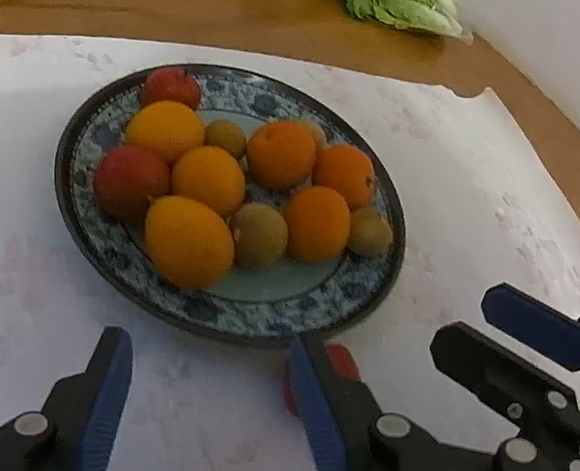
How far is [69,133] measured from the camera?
18.0 cm

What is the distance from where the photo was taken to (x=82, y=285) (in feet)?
0.537

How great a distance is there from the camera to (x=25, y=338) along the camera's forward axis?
0.464ft

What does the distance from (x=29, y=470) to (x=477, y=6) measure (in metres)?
0.787

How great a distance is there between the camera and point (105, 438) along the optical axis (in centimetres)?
8.0

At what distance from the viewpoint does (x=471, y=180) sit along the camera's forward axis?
1.041 ft

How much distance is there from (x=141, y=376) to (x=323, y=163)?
5.10 inches

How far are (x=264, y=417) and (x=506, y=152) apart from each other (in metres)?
0.327

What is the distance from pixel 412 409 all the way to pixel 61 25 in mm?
346

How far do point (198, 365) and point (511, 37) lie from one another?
2.297 feet

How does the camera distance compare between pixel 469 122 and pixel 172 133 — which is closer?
pixel 172 133

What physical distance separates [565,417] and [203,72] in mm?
248

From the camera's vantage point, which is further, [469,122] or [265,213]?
[469,122]

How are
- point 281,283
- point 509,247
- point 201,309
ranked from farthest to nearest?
point 509,247, point 281,283, point 201,309

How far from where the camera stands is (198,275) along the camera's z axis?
0.164 metres

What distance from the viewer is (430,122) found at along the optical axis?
0.350m

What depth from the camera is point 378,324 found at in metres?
0.211

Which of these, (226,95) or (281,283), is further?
(226,95)

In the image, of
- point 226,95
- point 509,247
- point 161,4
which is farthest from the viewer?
point 161,4

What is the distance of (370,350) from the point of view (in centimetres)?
20.1

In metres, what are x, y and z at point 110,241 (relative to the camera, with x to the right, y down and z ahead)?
(-0.073, 0.003, 0.171)

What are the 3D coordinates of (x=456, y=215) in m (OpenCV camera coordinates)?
(0.113, -0.013, 0.285)

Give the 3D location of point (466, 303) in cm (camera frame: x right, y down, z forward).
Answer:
(10.4, 3.9, 24.2)
